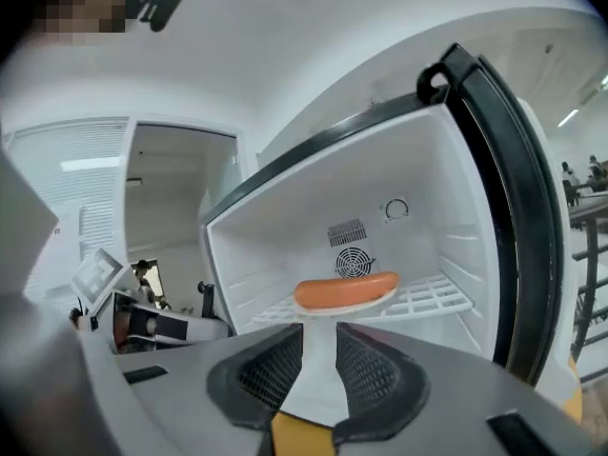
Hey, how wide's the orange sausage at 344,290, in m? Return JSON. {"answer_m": 0.038}
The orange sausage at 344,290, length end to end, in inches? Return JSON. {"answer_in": 6.3}
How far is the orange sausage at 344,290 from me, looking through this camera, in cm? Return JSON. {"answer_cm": 22.2}
